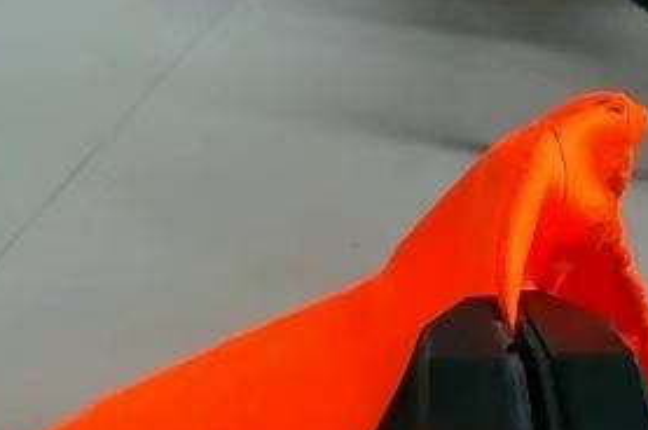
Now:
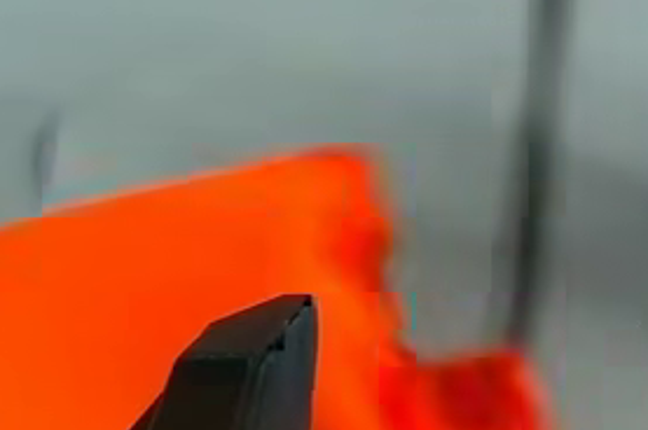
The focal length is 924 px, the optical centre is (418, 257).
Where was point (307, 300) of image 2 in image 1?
on the gripper
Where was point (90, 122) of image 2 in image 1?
out of view
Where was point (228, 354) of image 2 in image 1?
on the gripper
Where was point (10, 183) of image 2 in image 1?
out of view
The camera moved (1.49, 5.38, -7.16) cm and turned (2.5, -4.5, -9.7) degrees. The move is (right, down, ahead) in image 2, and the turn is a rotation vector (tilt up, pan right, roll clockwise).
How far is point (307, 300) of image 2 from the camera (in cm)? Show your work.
In image 1: it moves with the camera, so can't triangulate
Estimated depth ≈ 9.9 cm
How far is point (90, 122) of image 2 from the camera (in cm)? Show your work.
In image 1: out of view, so can't triangulate
Estimated depth ≈ 30.7 cm
